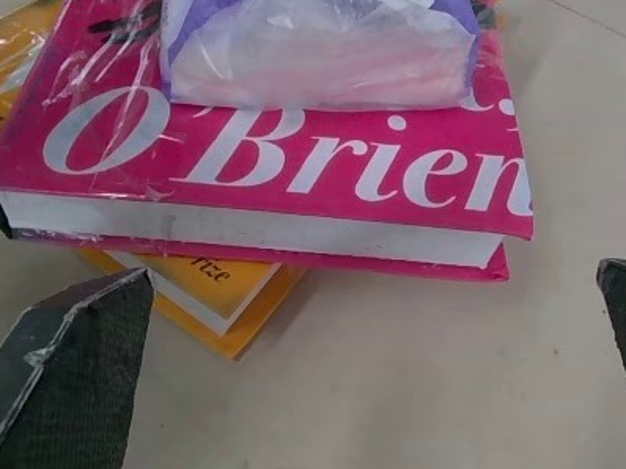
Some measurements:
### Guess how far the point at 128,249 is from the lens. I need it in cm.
From the viewpoint of this photo, the point at 128,249 is 17.2 centimetres away.

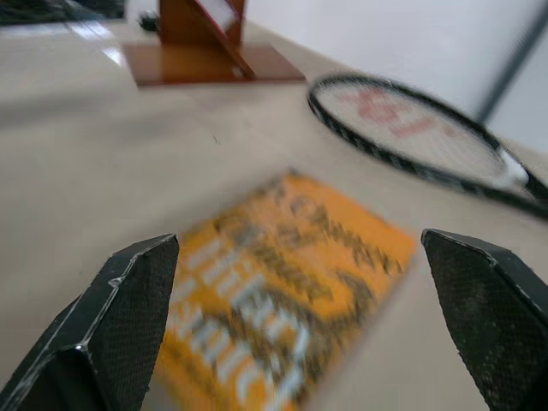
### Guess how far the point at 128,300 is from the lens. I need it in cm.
From the viewpoint of this photo, the point at 128,300 is 6.9 centimetres away.

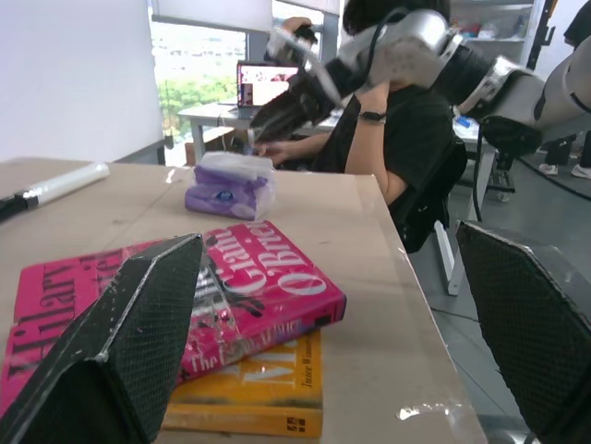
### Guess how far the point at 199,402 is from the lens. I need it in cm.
From the viewpoint of this photo, the point at 199,402 is 21.5 centimetres away.

